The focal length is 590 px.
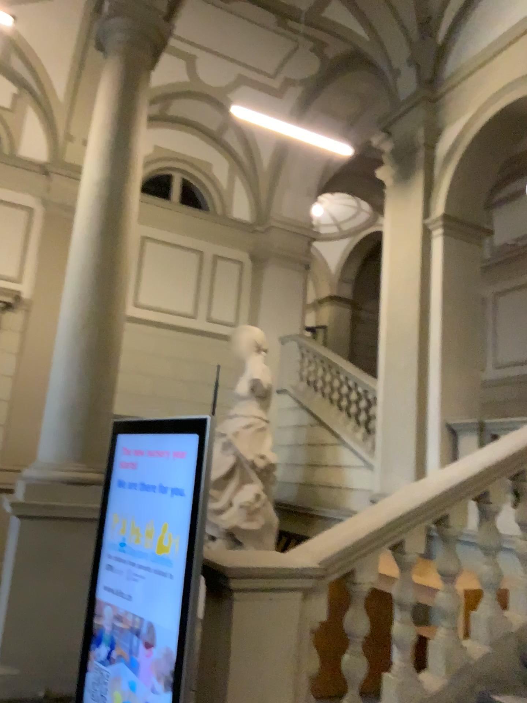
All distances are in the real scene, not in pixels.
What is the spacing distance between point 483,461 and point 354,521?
2.77 ft

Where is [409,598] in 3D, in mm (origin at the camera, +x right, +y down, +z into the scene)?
(672, 1159, 2752)

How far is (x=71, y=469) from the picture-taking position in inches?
176

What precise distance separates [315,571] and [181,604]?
2.06 feet

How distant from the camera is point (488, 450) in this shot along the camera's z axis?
10.2ft

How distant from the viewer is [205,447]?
216 centimetres

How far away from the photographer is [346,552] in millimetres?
2543

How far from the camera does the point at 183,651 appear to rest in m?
2.01

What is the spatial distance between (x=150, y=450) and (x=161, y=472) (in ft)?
0.40

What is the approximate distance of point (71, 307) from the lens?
15.5 ft

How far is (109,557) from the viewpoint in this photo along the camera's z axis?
2510 mm

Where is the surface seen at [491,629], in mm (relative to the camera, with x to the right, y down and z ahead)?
(1156, 1424, 3016)

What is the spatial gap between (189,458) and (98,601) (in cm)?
84

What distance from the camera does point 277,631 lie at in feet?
7.62

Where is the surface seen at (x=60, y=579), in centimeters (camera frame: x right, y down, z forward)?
(-147, 165, 425)

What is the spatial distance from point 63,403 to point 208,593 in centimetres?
269

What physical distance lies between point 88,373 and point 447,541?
3.08 m

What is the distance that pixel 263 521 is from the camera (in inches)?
105
